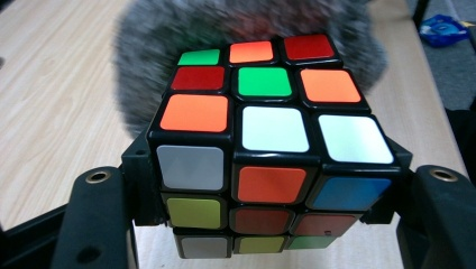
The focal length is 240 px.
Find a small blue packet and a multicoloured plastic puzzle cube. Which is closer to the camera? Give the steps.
Small blue packet: pixel (441, 30), depth ≈ 114.5 cm
Multicoloured plastic puzzle cube: pixel (276, 165), depth ≈ 6.1 cm
Comparison: 6.1 < 114.5
Answer: multicoloured plastic puzzle cube
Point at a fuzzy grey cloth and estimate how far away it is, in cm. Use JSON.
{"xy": [167, 27], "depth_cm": 9.8}
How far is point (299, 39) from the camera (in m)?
0.10
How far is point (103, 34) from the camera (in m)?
0.33
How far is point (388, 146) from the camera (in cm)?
6.5
